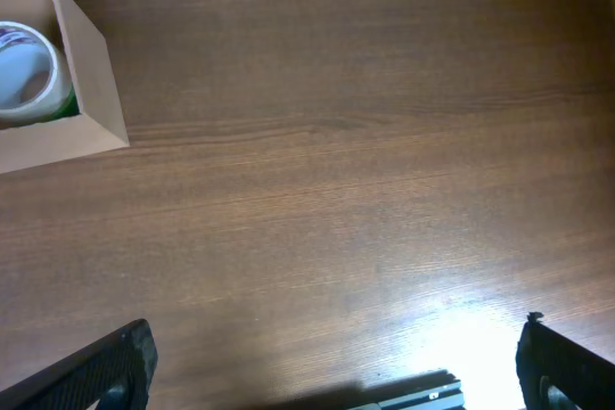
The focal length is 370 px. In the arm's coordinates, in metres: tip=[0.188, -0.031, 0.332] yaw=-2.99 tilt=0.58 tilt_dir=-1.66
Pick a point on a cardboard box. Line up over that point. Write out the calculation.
Cardboard box: pixel (23, 147)
Going straight down, the gripper lands at: (292, 273)
Gap right in the image ≈ -0.260 m
Gap up in the image ≈ 0.120 m
Image right, in the arm's axes = (cos(yaw), sin(yaw)) = (cos(-2.99), sin(-2.99)) = (-0.989, -0.151)
Image up, in the arm's axes = (-sin(yaw), cos(yaw)) = (0.151, -0.989)
Move = gap right × image right + gap up × image up = -0.260 × (-0.989, -0.151) + 0.120 × (0.151, -0.989) = (0.275, -0.079) m
New position = tip + move = (0.188, -0.031) + (0.275, -0.079) = (0.463, -0.110) m
Distance to move = √(0.275² + (-0.079)²) = 0.286 m
Lined up already (within 0.02 m)? 0.286 ≥ 0.02, so no
